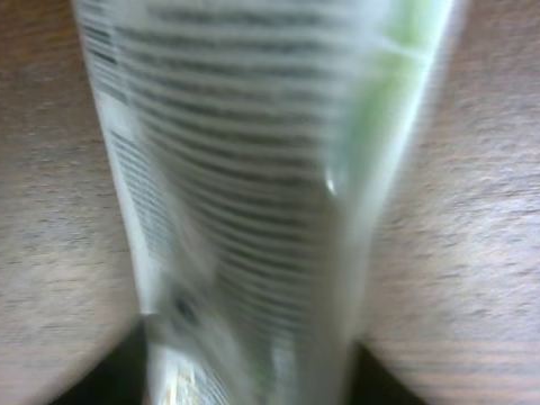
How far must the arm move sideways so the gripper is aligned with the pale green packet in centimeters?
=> right by 0.5 centimetres
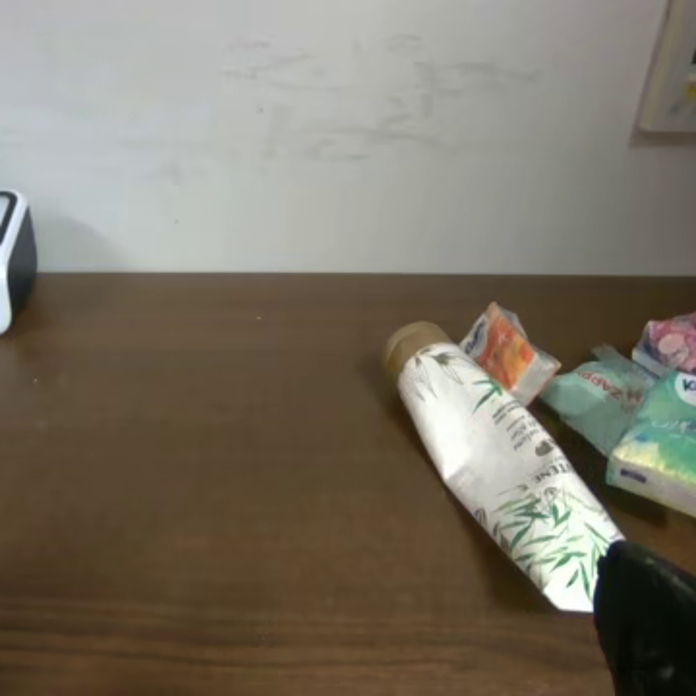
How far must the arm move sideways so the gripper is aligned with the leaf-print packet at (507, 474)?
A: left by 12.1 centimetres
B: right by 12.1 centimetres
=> B: right by 12.1 centimetres
